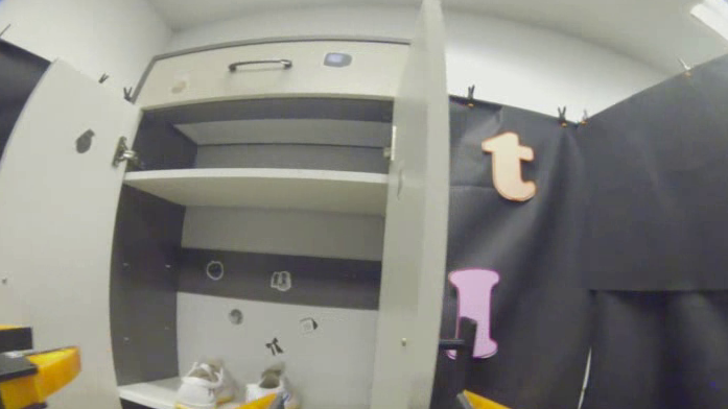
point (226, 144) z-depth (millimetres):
783
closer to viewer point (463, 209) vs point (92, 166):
point (92, 166)
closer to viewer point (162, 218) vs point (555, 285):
point (162, 218)
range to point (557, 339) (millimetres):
916
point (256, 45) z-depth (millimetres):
572
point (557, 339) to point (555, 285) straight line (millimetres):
216
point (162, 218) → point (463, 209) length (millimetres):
883
